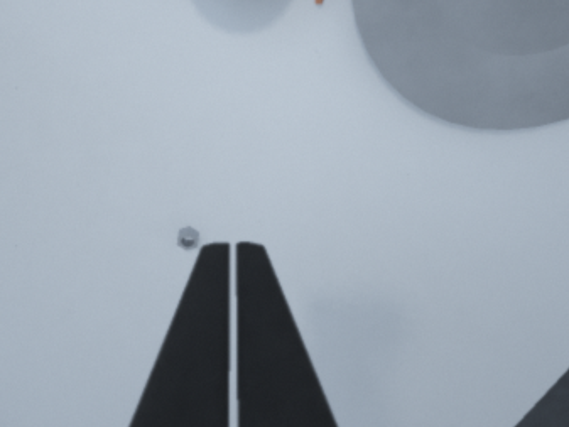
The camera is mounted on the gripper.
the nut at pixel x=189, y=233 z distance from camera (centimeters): 46.5
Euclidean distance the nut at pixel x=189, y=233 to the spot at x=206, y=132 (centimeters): 10.2
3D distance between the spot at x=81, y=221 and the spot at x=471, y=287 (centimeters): 39.3
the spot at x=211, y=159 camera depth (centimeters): 43.2
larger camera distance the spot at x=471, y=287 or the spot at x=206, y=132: spot at x=471, y=287
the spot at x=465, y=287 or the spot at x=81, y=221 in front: spot at x=81, y=221
